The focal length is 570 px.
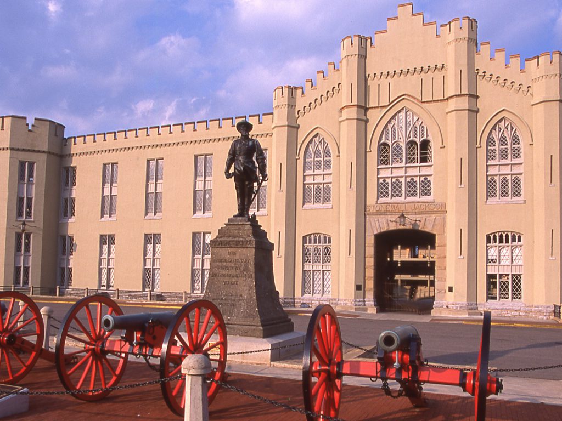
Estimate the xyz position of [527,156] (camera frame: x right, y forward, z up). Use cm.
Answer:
(1015, 2388, 223)

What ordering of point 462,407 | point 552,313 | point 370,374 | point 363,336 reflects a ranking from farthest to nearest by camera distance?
point 552,313 > point 363,336 > point 462,407 > point 370,374

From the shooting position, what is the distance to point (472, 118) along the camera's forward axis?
80.5 feet

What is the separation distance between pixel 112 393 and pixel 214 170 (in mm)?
21831

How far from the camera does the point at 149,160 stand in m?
31.4

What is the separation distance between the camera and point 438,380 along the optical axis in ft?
20.2

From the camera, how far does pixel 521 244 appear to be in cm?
2371

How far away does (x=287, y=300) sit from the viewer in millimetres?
26809

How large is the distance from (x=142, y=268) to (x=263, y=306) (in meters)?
20.7

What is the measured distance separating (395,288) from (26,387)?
30958 mm

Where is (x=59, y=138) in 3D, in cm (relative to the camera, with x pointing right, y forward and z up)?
(-1321, 3352, 427)

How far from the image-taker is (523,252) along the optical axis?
23.6 m

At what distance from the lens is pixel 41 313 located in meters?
11.7

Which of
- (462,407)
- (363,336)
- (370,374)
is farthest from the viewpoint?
(363,336)

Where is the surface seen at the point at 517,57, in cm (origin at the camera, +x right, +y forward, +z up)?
(984, 2412, 638)

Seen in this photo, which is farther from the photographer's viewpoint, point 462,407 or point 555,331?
point 555,331

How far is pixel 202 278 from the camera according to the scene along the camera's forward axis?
2942 cm

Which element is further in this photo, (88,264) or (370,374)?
(88,264)

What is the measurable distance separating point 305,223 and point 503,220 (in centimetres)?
861

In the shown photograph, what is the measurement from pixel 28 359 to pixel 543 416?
9.36 meters

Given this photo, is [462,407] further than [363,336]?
No

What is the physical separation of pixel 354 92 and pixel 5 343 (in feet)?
67.6

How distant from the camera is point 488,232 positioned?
24092 millimetres
